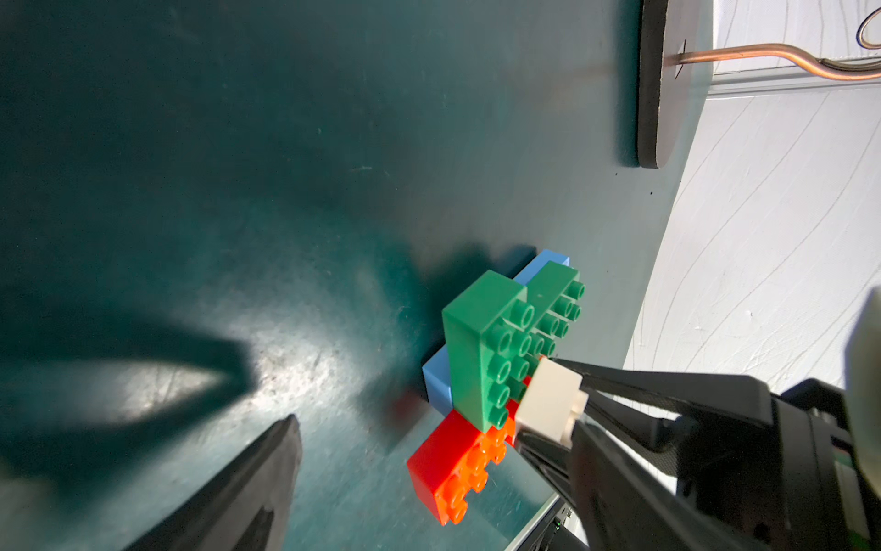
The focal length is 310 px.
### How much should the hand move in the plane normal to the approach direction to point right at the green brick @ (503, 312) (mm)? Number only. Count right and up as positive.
[24, 24]

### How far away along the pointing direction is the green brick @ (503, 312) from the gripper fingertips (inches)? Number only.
1.2

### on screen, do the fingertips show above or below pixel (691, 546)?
above

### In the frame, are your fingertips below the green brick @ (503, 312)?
yes

